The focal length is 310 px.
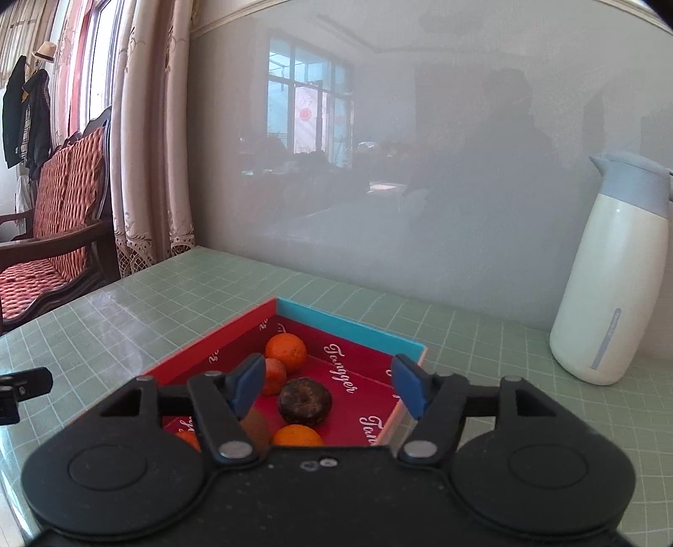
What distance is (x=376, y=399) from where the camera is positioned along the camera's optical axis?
25.5cm

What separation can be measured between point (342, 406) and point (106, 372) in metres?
0.24

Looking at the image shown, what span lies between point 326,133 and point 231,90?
23.2 centimetres

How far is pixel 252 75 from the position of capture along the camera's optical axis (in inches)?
17.91

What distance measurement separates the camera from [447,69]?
1.039ft

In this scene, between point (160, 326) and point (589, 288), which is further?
point (160, 326)

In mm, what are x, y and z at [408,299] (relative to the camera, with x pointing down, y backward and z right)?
(20, -427, 109)

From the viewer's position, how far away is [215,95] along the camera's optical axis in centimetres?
50.8

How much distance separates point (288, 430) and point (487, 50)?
468 millimetres

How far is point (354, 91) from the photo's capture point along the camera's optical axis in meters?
0.39

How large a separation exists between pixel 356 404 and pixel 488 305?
26.1 centimetres

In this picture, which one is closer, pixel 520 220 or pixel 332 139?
pixel 520 220

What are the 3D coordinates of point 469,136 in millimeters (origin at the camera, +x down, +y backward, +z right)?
(-191, -341, 179)

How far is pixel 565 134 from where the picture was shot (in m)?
0.27

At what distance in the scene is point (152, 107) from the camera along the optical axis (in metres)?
0.49

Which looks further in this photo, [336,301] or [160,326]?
[336,301]

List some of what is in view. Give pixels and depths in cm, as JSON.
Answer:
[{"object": "dark fruit", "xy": [305, 401], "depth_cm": 21.9}, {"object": "box", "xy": [348, 325], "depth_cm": 27.6}]

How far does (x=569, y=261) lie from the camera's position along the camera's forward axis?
1.052 feet
